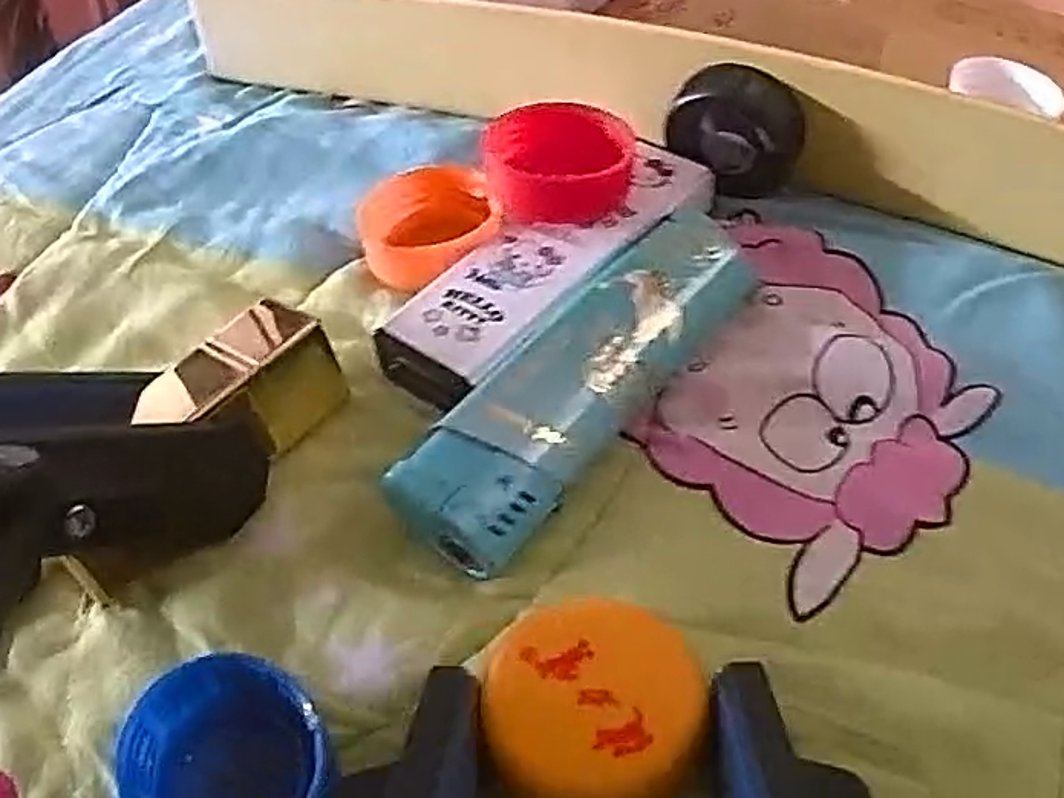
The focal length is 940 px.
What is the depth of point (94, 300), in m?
0.19
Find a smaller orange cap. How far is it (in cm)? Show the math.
Pixel: (597, 703)
Endpoints: (483, 709), (708, 709)
Size in the image = 708 − 483 = 225 px
Real size ≈ 2.8 cm
Depth = focal length × real size ÷ size in the image = 940 × 2.8 ÷ 225 = 11.7 cm
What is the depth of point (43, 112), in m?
0.25
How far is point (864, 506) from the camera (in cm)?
14.9
